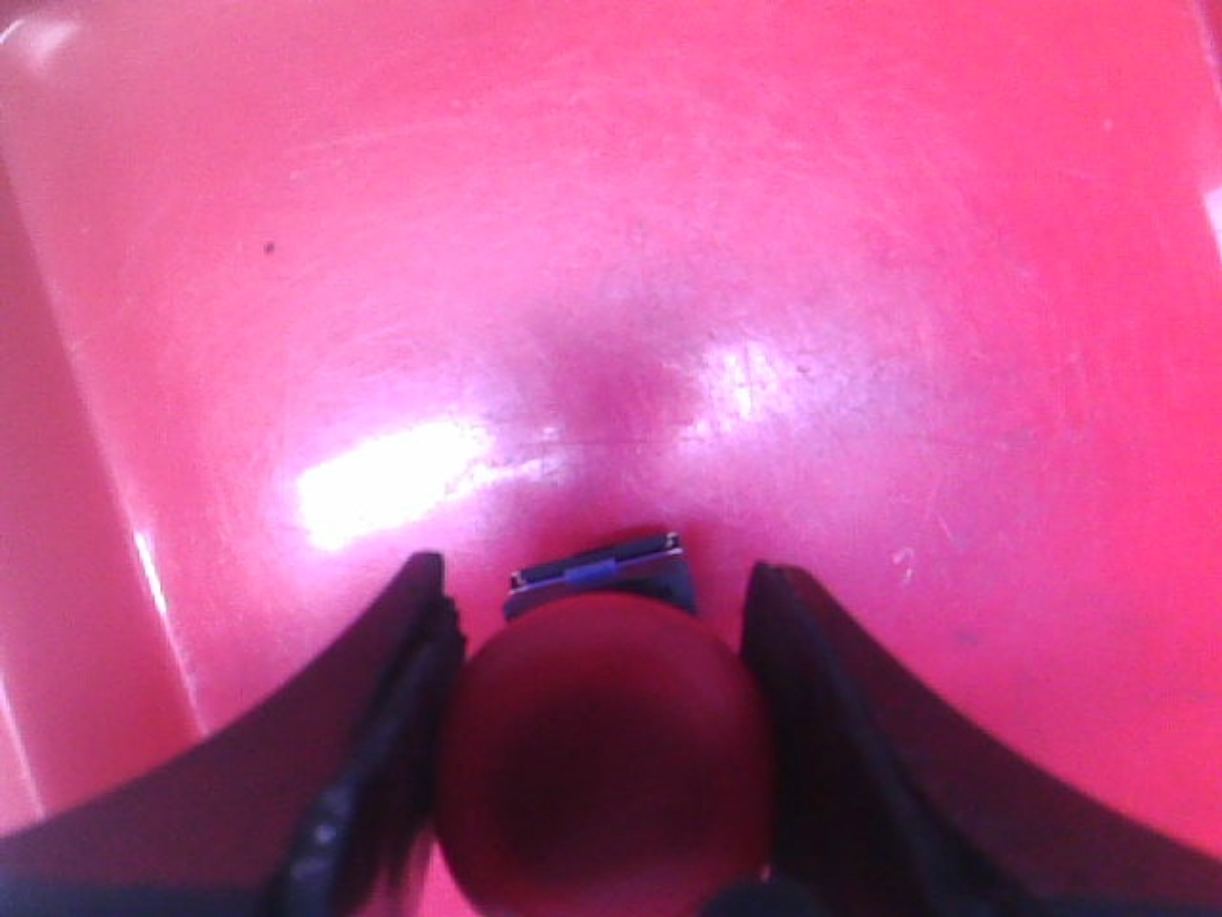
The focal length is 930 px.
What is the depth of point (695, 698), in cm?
10.1
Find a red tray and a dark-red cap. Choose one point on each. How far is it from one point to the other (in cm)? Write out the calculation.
Red tray: at (671, 230), depth ≈ 17.5 cm
Dark-red cap: at (608, 763), depth ≈ 9.9 cm
Gap in the image plane ≈ 7.2 cm
Depth gap = 17.5 − 9.9 = 7.6 cm
Distance = √(gap in the image plane² + depth gap²) = √(7.2² + 7.6²) = 10.5 cm
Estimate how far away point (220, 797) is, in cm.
6.8
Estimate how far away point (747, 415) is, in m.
0.174
